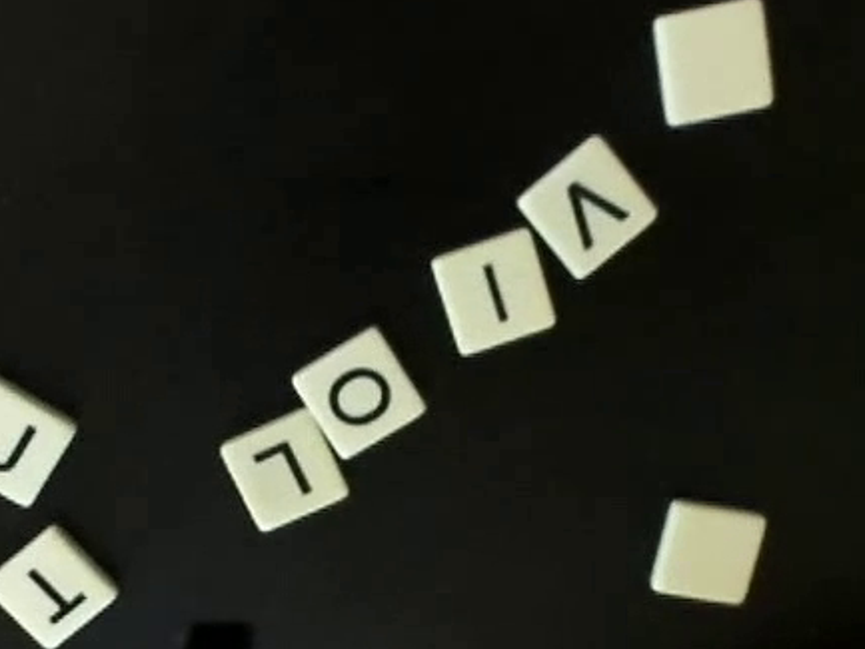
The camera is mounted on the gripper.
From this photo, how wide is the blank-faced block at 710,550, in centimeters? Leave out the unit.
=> 2
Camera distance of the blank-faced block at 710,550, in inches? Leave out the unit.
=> 11
